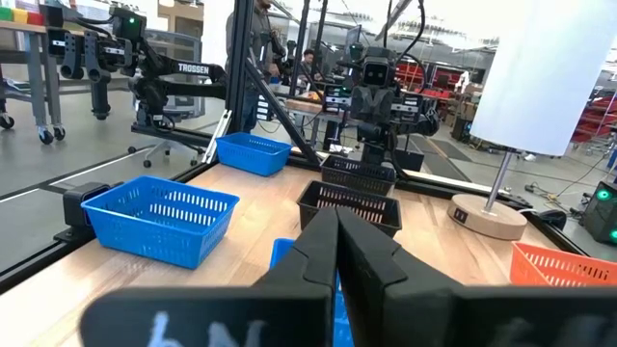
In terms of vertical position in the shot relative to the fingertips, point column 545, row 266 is further down.
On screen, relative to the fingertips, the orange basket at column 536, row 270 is lower.
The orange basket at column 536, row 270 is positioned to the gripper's right.
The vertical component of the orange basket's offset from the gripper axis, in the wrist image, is 188 mm down.
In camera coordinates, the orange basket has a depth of 376 mm.
